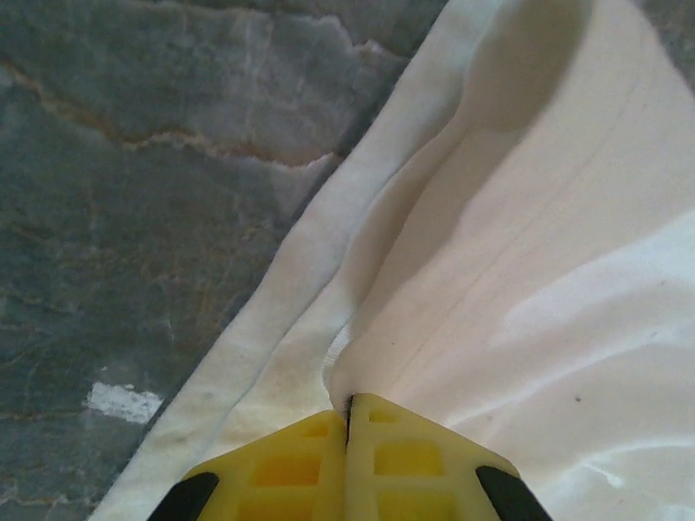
**Question:** What's the camera's distance to the shirt @ x=521, y=271 in cm? Reply in plain English.
**Answer:** The camera is 10.6 cm from the shirt @ x=521, y=271.

**Question:** camera to the grey stone-patterned table @ x=130, y=163 distance pls
(Unit: cm) Reply in plain English.
**Answer:** 6.6 cm or so.

**Question:** In terms of distance to the camera, which is greater: the point at x=134, y=177 or the point at x=194, y=457? Reply in plain English.
**Answer:** The point at x=194, y=457 is further away.

**Question:** What distance separates the point at x=441, y=231 from the camera in cm? Reply in plain English.
**Answer:** Close to 9.0 cm.

